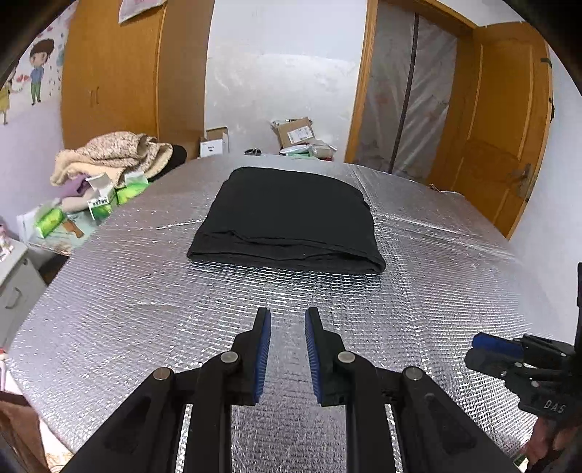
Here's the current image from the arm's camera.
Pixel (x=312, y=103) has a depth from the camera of 1129 millimeters.
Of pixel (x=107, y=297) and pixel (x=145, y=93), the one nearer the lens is pixel (x=107, y=297).
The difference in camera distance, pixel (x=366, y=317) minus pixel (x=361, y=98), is -851 millimeters.
